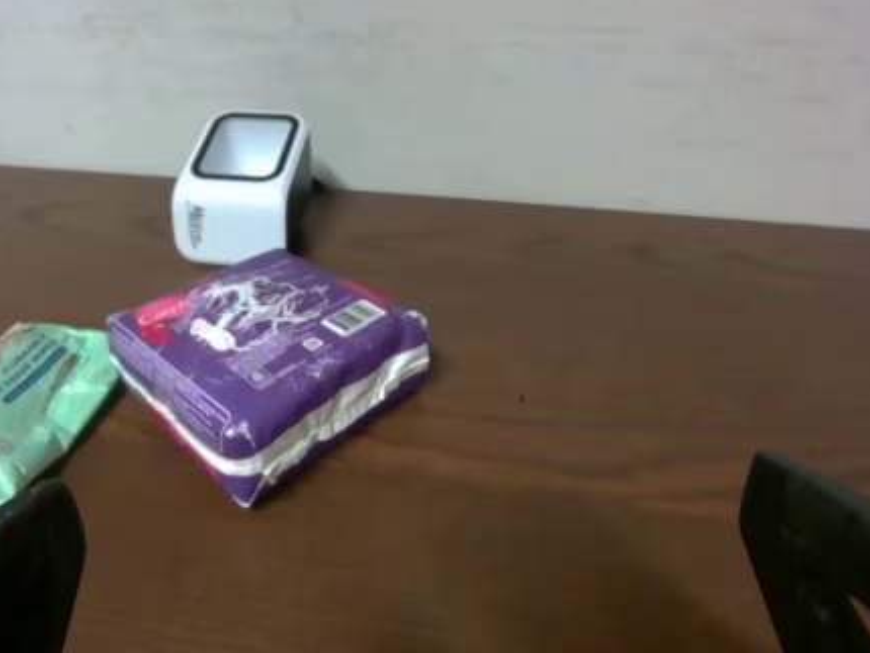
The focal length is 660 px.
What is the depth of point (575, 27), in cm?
51.9
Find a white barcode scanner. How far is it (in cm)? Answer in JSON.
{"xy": [241, 191], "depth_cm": 46.9}
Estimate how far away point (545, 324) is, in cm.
43.5
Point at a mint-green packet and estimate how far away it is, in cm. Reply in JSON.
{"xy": [3, 417], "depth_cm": 31.4}
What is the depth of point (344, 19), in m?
0.55
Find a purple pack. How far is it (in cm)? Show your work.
Position in the image: (268, 356)
Edges: (164, 422), (356, 287)
Size in the image = sqrt((356 - 164)**2 + (422 - 287)**2) = 235 px
Actual size ~ 11.8 cm
Depth = focal length * actual size / size in the image = 660 * 11.8 / 235 = 33.1 cm
